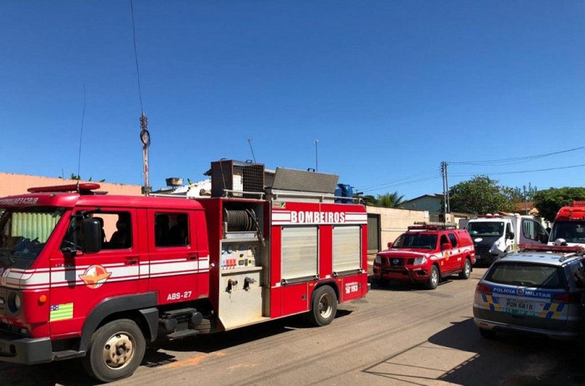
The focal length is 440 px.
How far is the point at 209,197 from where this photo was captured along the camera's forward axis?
7906 mm

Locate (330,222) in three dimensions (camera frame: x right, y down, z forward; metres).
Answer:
(0.79, 0.61, 9.11)

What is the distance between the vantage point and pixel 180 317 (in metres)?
6.49

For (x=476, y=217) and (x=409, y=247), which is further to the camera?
(x=476, y=217)

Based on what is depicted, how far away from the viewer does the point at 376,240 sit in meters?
24.1

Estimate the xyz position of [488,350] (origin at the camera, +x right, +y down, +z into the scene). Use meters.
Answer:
(3.18, 2.55, 7.08)

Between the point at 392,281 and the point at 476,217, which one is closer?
the point at 392,281

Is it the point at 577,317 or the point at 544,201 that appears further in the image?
the point at 544,201

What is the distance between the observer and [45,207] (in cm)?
546

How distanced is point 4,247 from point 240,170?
3.76 m

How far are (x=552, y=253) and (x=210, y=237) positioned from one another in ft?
19.8

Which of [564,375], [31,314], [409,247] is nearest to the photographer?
[31,314]

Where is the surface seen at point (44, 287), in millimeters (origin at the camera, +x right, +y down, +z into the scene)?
(-2869, 1096, 5039)

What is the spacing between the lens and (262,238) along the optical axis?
7.76 metres

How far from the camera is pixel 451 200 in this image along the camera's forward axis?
2003 inches

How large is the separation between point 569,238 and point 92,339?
14.0 m

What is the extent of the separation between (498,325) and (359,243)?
11.7 feet

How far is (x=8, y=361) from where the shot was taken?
501 centimetres

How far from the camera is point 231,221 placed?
732 centimetres

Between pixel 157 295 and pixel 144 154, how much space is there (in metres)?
14.7

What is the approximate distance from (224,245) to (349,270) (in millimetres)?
3576

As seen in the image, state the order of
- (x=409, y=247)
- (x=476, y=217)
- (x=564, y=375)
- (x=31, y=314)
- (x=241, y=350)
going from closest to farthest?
(x=31, y=314), (x=564, y=375), (x=241, y=350), (x=409, y=247), (x=476, y=217)
